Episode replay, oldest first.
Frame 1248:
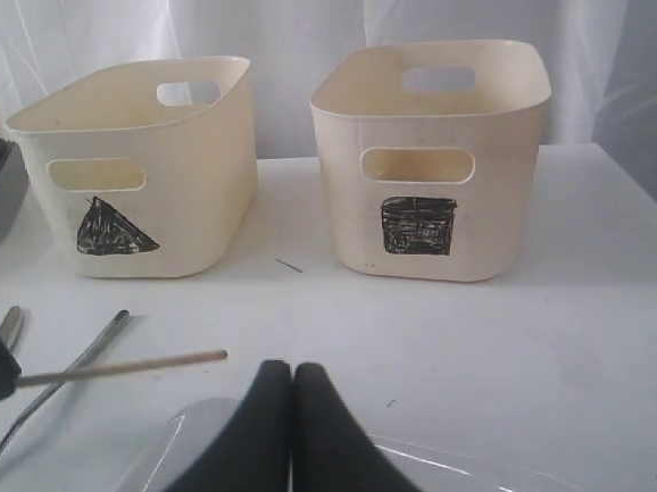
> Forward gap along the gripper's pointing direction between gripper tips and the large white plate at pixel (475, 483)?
~122 mm.
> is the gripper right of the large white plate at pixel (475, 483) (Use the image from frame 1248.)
No.
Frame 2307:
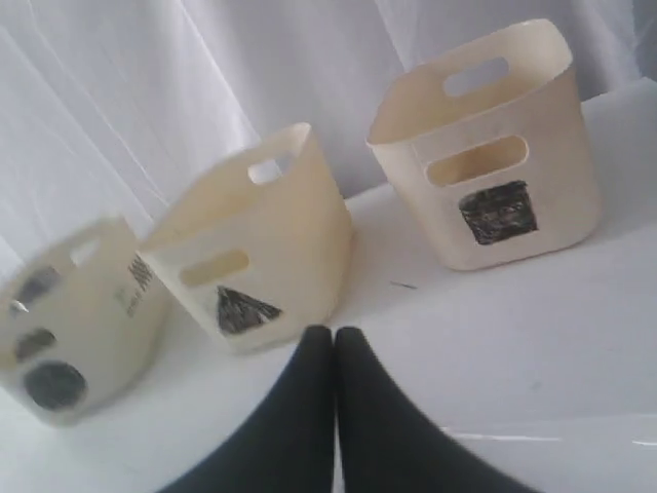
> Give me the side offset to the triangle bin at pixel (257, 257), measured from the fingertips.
67 mm to the left.
